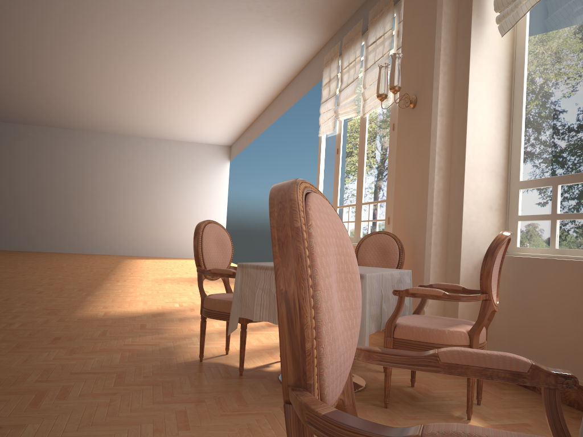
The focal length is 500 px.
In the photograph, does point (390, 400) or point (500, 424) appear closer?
point (500, 424)

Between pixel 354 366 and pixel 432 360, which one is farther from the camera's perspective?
pixel 354 366

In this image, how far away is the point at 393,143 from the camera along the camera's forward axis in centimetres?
536

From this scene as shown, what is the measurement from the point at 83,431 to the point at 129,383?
685mm

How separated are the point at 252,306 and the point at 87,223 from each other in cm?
1511

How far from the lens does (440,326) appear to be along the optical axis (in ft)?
8.33

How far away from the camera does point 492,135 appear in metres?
3.55

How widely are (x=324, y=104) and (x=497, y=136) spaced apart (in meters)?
4.20

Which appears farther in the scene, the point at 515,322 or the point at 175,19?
the point at 175,19

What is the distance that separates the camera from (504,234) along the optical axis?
247cm

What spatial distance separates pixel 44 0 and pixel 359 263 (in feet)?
20.4

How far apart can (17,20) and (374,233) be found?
7.10 m

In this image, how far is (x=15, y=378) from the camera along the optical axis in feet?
8.86

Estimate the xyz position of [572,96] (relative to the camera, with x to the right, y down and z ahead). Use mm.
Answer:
(1713, -782, 3079)

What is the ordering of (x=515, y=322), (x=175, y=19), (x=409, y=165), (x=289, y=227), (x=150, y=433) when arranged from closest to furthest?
(x=289, y=227)
(x=150, y=433)
(x=515, y=322)
(x=409, y=165)
(x=175, y=19)

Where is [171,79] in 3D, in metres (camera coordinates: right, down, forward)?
(-2.49, -3.00, 10.44)

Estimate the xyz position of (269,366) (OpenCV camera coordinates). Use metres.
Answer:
(-0.15, 0.92, 3.27)

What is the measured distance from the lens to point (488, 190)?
11.6 feet

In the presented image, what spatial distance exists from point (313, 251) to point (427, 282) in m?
3.06

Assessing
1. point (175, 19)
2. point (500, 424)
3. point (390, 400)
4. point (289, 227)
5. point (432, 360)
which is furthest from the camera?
point (175, 19)

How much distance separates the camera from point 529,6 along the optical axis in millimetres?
3176

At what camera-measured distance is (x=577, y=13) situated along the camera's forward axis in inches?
121

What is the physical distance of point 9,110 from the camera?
14138 millimetres
